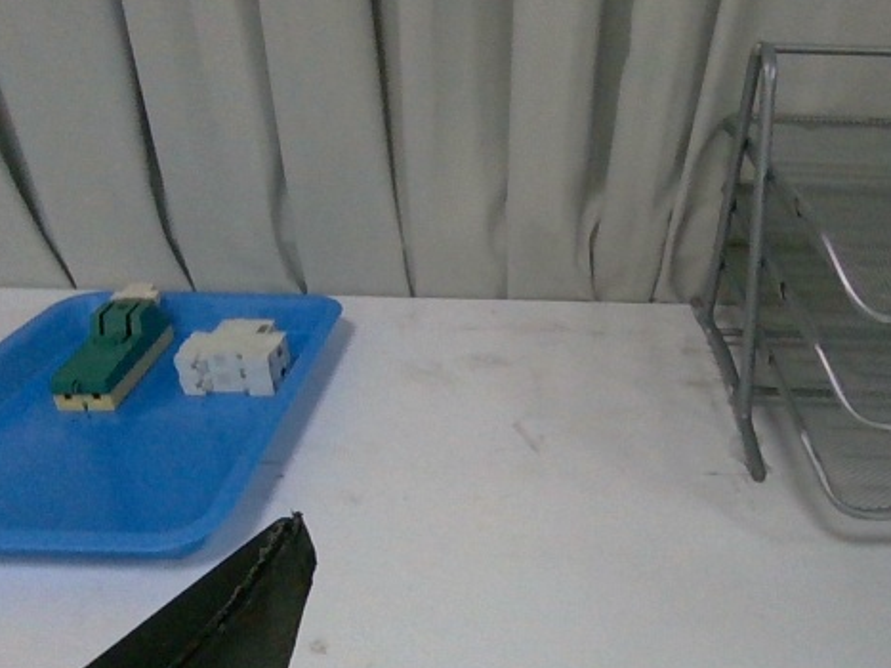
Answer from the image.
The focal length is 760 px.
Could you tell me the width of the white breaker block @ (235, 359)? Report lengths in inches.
I'd say 3.4 in.
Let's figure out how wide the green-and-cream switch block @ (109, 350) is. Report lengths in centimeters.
Around 5.8 cm, I'd say.
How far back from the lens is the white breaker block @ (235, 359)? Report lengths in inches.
Approximately 23.2 in.
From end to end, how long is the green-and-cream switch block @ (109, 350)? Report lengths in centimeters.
Best guess, 12.1 cm.
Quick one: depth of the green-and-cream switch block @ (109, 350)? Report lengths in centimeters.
Roughly 60.3 cm from the viewpoint.
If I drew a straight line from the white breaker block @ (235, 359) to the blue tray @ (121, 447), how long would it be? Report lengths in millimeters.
Roughly 102 mm in a straight line.
